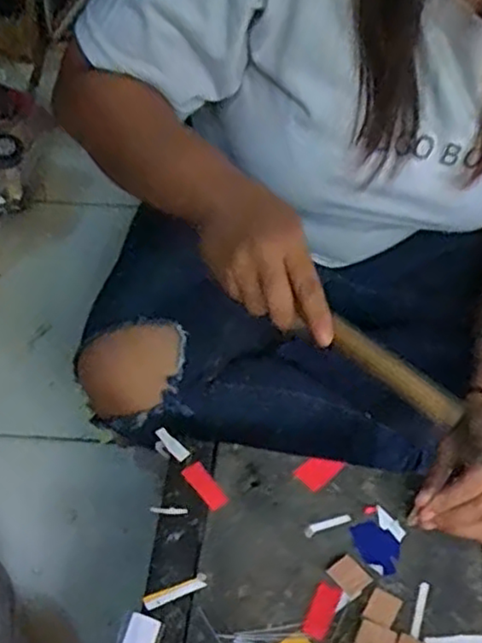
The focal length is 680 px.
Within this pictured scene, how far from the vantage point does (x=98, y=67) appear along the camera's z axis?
583 mm

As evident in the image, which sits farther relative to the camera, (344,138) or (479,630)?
(344,138)

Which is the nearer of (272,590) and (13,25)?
(272,590)

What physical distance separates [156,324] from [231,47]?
0.724 ft

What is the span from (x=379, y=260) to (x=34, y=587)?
49.9cm

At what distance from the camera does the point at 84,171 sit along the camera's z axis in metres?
0.989

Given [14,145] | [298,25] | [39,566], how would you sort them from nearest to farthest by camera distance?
[298,25] < [39,566] < [14,145]

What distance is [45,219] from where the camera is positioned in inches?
36.87

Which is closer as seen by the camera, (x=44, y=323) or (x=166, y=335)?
(x=166, y=335)

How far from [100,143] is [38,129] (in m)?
0.313

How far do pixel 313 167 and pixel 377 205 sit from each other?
6.7 centimetres

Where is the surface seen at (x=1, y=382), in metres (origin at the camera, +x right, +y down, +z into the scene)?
(-0.291, 0.073, 0.794)

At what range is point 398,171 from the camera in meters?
0.614

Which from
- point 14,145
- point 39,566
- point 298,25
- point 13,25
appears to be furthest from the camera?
point 13,25

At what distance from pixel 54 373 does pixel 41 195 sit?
0.841ft

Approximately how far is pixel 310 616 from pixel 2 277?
1.985 feet

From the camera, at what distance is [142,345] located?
1.970ft

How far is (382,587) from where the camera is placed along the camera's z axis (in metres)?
0.466

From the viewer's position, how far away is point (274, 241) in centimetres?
47.9

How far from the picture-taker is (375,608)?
1.482 ft

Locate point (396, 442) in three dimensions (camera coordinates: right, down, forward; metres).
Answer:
(0.154, 0.124, 0.689)

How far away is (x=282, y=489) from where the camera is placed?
1.663ft

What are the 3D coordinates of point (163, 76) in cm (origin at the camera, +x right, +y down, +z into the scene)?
(-6.6, -19.4, 58.8)
